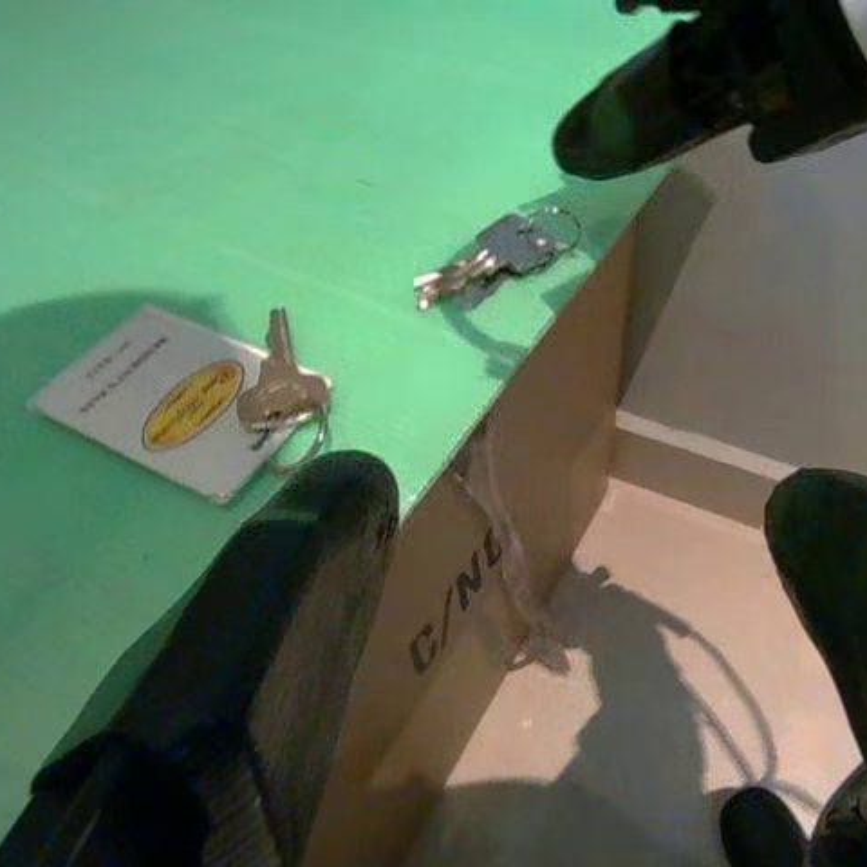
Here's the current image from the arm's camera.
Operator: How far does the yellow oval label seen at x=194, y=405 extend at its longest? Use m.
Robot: ~0.037 meters
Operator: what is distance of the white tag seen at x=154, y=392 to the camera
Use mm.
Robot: ~228 millimeters
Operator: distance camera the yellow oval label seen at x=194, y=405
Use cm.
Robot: ~22.5 centimeters
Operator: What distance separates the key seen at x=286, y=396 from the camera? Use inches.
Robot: ~8.9 inches
